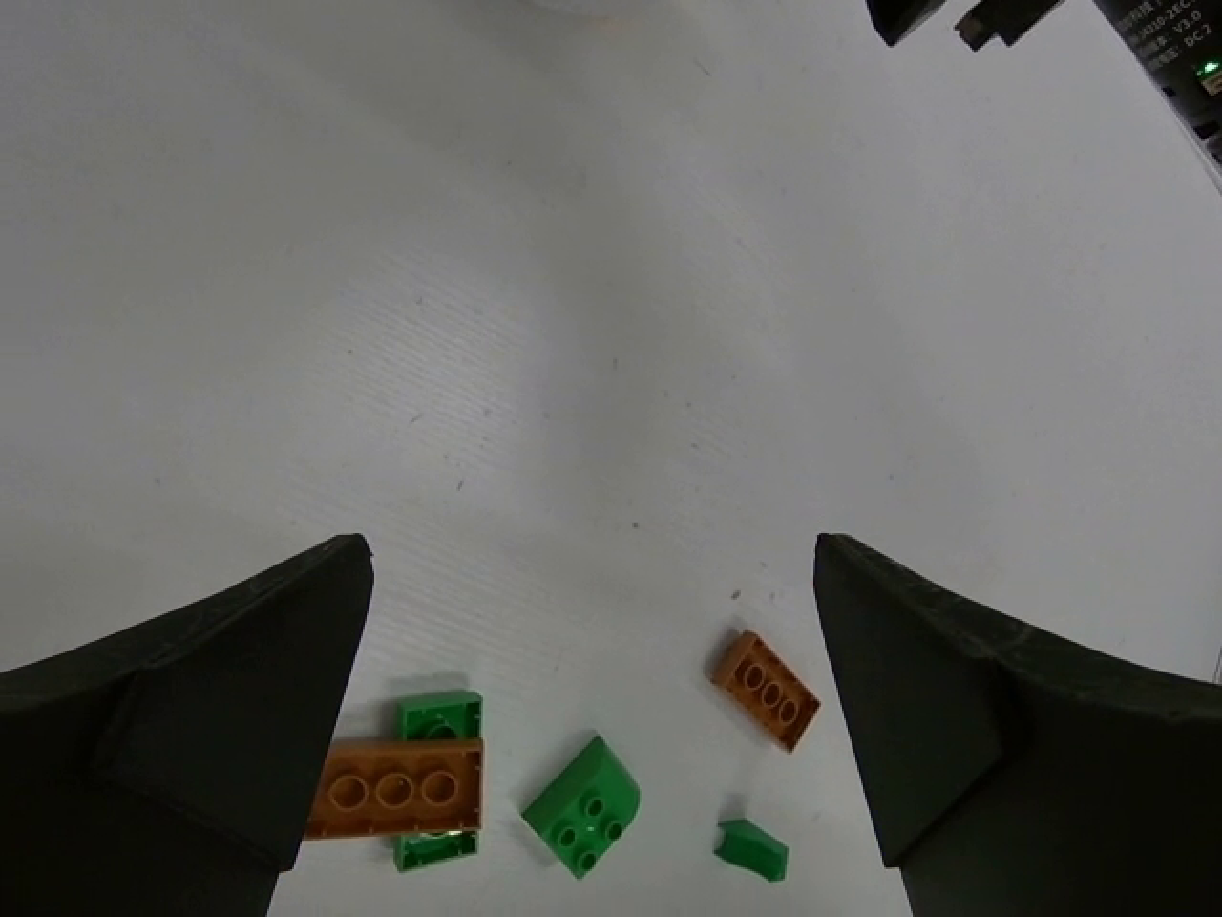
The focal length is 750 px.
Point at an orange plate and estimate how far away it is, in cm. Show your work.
Position in the image: (379, 788)
Endpoints: (393, 741), (395, 833)
Size in pixels = sqrt((395 - 393)^2 + (833 - 741)^2) = 92 px
Actual size: about 3.5 cm
Distance = focal length * actual size / size in pixels = 750 * 3.5 / 92 = 28.5 cm
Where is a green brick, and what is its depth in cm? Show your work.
Position in the image: (583, 812)
Endpoints: (551, 846), (626, 770)
Size in pixels = sqrt((626 - 551)^2 + (846 - 770)^2) = 107 px
Actual size: about 4.6 cm
Distance = focal length * actual size / size in pixels = 750 * 4.6 / 107 = 32.2 cm
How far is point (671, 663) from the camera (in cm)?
35.5
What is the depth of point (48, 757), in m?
0.067
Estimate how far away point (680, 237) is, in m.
0.346
